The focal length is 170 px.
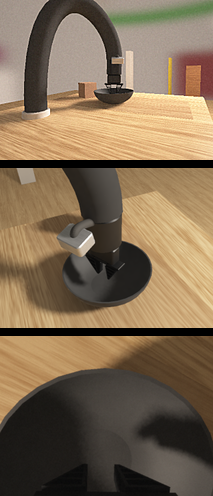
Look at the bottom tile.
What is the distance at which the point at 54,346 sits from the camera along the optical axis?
0.17 metres

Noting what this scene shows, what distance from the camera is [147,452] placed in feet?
0.62

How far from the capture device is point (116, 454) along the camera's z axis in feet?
0.62

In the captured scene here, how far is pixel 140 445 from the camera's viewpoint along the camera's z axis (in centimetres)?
18.9

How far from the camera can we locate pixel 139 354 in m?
0.18

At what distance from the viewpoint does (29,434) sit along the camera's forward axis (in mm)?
153

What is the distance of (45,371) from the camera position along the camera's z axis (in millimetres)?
169

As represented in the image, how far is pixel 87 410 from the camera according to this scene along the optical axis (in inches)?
6.69

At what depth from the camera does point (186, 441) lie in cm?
16.1
